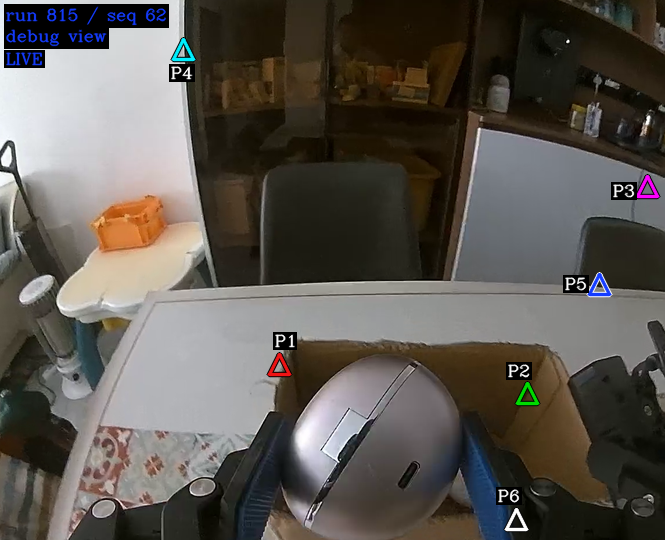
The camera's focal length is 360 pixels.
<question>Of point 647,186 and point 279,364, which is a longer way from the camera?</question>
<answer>The more distant is point 647,186.</answer>
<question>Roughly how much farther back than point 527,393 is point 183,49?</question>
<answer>0.550m farther.</answer>
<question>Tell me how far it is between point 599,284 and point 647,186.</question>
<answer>That's roughly 0.683m.</answer>
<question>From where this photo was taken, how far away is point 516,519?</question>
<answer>I'd say 0.057m.</answer>
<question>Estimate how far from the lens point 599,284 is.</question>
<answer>It's roughly 0.617m from the lens.</answer>
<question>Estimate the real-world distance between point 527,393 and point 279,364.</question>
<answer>Somewhere around 0.312m.</answer>
